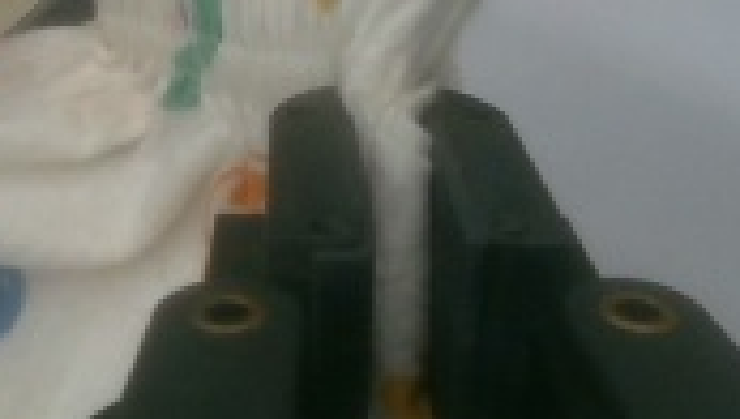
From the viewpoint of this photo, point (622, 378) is 7 centimetres away.
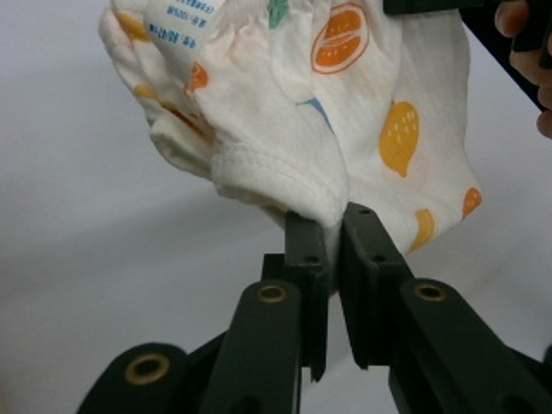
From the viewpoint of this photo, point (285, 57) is 11 centimetres away.
